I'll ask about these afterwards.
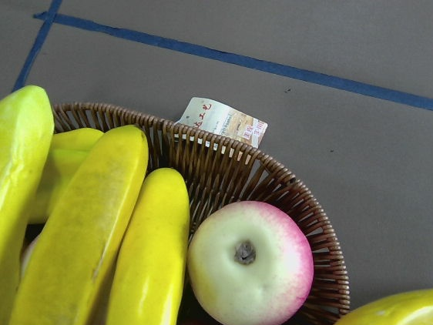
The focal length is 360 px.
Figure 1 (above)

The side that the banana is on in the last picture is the left.
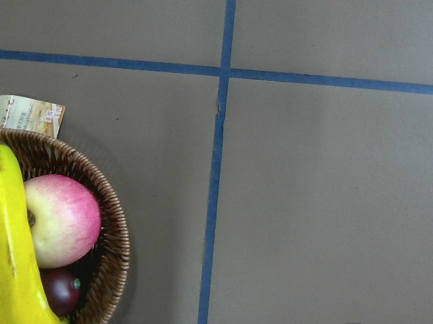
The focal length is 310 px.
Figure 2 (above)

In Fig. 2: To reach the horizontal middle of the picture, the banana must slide right.
